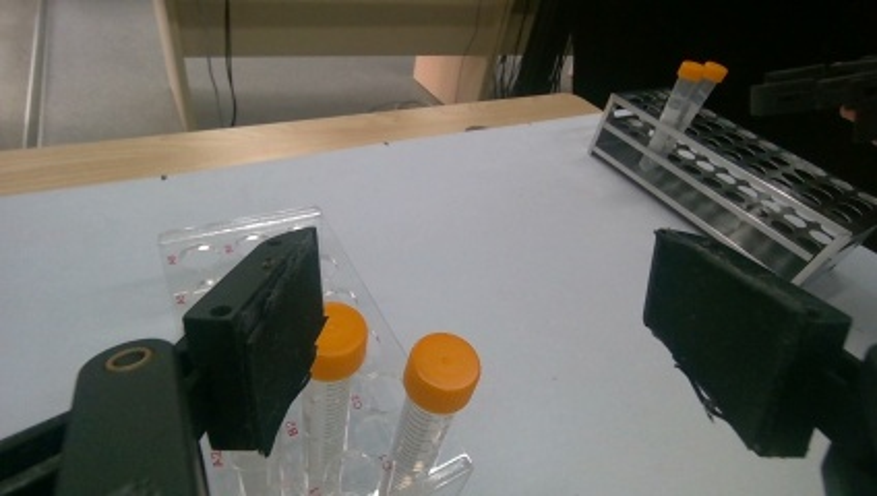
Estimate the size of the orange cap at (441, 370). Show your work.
Physical span ≈ 2.2 cm
Edge pixels: (441, 333), (441, 412)
Apparent span = 412 - 333 = 79 px
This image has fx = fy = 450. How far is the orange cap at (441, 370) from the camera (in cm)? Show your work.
Depth = focal length × physical span / apparent span = 450 × 2.2 / 79 = 12.5 cm
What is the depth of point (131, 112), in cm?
166.4
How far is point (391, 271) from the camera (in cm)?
32.1
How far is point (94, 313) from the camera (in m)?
0.253
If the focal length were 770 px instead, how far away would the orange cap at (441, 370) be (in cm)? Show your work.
Depth = focal length × physical span / apparent span = 770 × 2.2 / 79 = 21.4 cm
